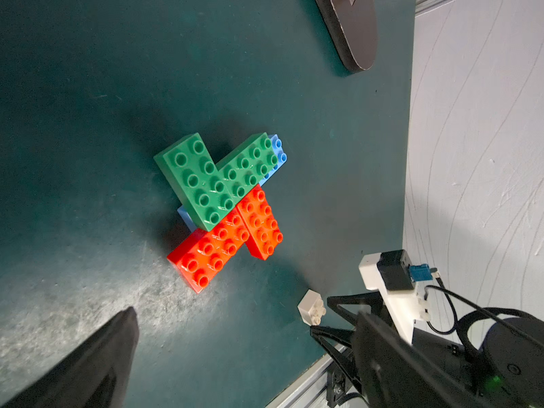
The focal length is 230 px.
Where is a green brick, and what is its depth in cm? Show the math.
Location: (189, 170)
Edge pixels: (174, 143), (221, 219)
Apparent span = sqrt((221 - 174)^2 + (219 - 143)^2) = 89 px
Physical span ≈ 6.0 cm
Depth = focal length * physical span / apparent span = 230 * 6.0 / 89 = 15.5 cm
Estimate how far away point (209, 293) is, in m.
0.221
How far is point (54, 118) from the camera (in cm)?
13.9
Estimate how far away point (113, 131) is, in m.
0.159
